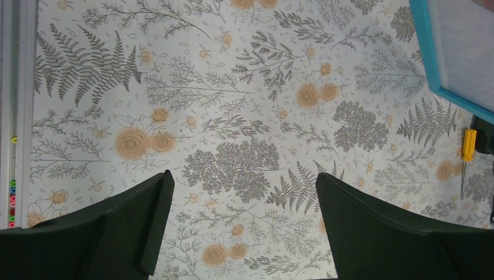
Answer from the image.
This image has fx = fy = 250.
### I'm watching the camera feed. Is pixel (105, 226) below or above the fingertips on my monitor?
Below

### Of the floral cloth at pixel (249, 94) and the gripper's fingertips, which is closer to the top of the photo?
The floral cloth at pixel (249, 94)

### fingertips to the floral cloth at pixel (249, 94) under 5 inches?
No

